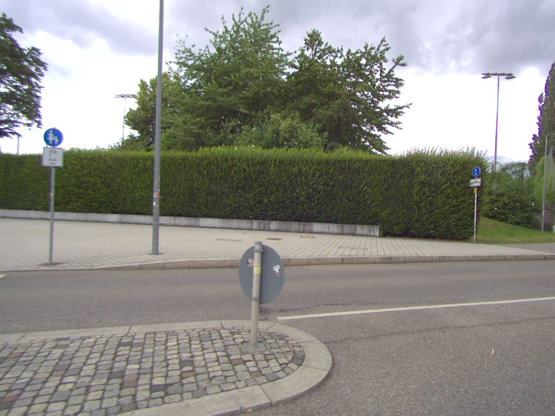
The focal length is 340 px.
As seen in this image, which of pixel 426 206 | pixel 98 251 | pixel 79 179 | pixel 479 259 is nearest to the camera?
pixel 98 251

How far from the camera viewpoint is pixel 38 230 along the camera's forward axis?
527 inches

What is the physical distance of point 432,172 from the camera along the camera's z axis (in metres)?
15.5

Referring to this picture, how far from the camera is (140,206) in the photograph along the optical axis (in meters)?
19.4

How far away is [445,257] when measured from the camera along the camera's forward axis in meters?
10.4

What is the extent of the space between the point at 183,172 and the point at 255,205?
437 centimetres

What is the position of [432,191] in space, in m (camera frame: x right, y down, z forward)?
(7.03, -0.70, 15.42)

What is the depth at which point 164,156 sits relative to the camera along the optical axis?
18697 mm

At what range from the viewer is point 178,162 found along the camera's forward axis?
18.5 metres

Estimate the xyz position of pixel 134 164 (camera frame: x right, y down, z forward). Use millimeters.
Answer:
(-7904, -2308, 19226)

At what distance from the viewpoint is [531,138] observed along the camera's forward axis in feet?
219

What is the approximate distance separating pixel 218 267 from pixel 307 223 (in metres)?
8.90

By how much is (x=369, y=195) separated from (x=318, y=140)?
14.4 ft

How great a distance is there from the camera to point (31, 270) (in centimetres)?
718

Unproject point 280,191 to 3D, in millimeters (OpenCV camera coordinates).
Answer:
(140, -767, 17089)

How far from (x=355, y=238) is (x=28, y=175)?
19.6 meters

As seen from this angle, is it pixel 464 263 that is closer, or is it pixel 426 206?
pixel 464 263

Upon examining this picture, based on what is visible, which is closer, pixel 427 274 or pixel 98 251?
pixel 427 274

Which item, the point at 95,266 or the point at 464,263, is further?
the point at 464,263

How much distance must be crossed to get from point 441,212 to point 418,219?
1.02 metres

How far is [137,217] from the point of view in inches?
750

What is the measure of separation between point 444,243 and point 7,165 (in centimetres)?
2470

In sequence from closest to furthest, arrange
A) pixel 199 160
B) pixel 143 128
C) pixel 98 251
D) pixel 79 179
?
1. pixel 98 251
2. pixel 199 160
3. pixel 79 179
4. pixel 143 128
